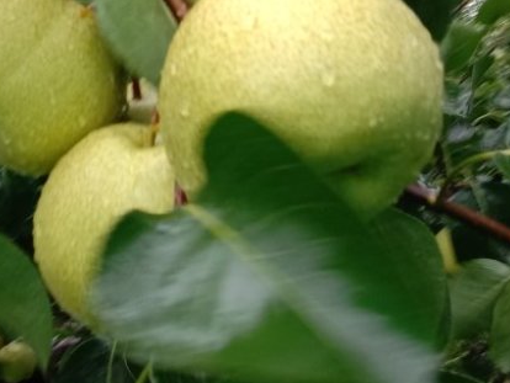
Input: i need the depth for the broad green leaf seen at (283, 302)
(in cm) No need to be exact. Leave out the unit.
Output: 33
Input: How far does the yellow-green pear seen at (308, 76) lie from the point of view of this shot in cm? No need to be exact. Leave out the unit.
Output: 41
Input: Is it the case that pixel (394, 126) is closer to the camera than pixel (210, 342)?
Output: no
